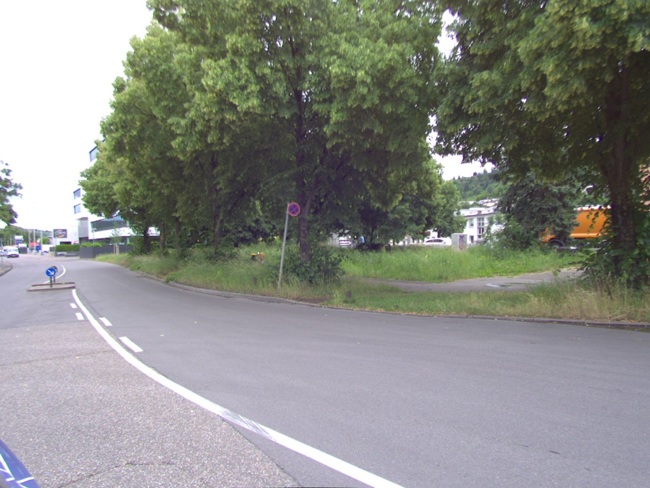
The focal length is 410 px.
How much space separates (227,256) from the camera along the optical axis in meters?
20.9

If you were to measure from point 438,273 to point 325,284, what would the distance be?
628 centimetres

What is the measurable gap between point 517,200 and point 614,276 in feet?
54.4

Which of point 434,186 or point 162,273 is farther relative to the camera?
point 162,273

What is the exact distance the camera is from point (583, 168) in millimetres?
9990

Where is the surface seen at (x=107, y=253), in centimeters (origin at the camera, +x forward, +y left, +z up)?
(6138, 3336, -135)

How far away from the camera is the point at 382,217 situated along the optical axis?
1122 inches

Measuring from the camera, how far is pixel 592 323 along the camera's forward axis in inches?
318

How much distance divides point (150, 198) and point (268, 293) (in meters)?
14.6

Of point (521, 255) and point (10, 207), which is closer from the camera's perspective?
point (521, 255)

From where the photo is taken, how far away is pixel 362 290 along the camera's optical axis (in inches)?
548

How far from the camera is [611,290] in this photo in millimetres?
9868

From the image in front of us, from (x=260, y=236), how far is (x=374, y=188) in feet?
96.8

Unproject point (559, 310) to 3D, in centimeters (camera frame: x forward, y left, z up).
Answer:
(867, -492, -135)

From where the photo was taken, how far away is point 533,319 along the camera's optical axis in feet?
28.0

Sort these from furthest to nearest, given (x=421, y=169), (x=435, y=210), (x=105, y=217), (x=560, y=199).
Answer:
(x=105, y=217) > (x=435, y=210) > (x=560, y=199) > (x=421, y=169)

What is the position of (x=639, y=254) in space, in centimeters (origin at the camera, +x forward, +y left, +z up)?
(945, -716, -23)

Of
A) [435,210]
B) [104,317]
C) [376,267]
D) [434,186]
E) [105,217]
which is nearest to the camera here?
[104,317]

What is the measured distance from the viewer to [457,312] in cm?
947

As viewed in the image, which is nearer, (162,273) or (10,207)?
(162,273)

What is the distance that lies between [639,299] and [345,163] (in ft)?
29.0

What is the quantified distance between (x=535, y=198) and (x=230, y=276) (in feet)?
60.1

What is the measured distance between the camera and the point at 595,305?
27.8ft
